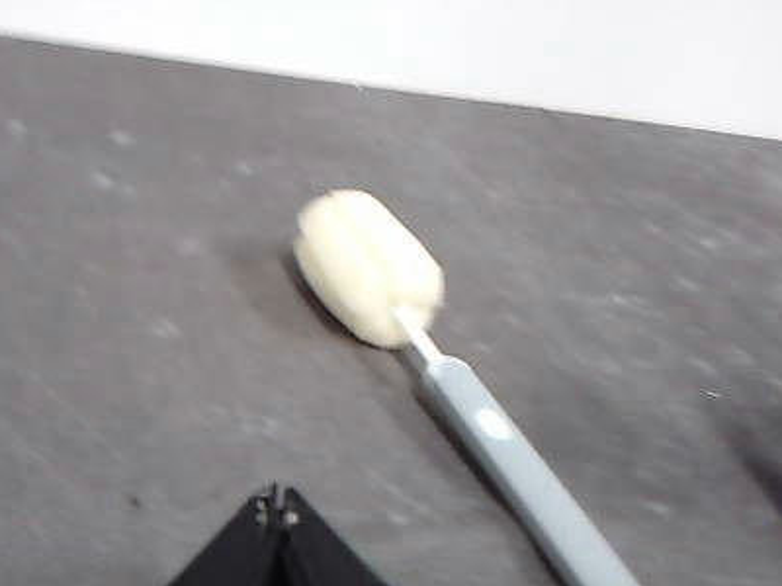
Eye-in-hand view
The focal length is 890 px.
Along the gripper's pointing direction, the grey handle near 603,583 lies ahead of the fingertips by 0.137 meters.
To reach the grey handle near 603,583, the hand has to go right.
